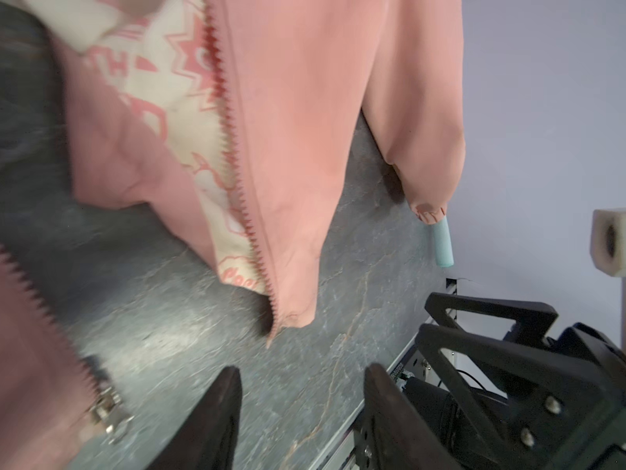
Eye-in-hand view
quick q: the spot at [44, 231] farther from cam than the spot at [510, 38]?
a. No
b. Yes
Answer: a
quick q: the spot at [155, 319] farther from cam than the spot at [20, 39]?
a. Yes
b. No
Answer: a
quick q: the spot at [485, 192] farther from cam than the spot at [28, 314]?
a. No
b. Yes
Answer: b
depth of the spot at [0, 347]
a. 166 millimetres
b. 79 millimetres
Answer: b
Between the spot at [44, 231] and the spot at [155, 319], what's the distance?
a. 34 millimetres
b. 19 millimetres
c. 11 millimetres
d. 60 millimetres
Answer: d
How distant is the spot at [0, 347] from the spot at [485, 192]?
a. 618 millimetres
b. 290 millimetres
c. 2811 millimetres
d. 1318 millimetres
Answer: a
